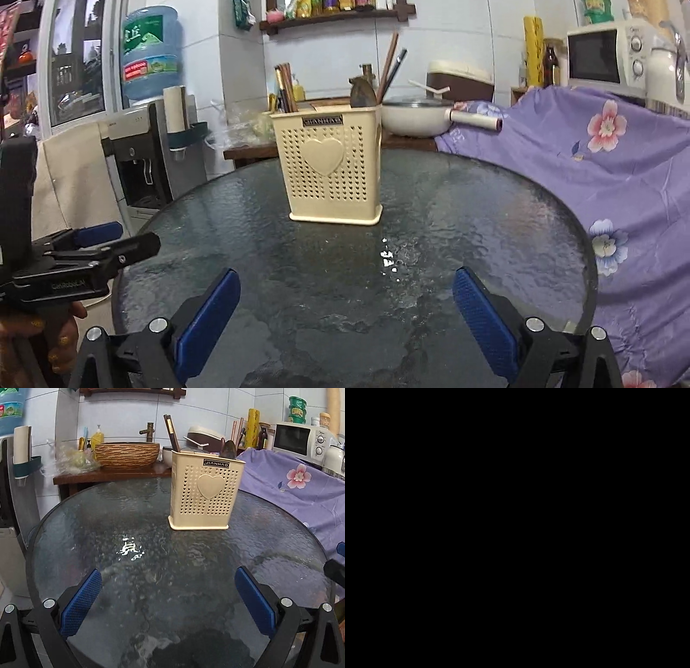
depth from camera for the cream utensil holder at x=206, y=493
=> 31.1 cm
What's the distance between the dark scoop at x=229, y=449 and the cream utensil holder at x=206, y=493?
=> 11.2 cm
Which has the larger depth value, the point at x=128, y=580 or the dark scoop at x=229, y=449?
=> the dark scoop at x=229, y=449
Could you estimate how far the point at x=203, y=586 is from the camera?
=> 22.1 cm
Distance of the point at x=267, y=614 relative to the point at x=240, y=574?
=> 4.2 cm
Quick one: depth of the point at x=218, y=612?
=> 18.3 cm
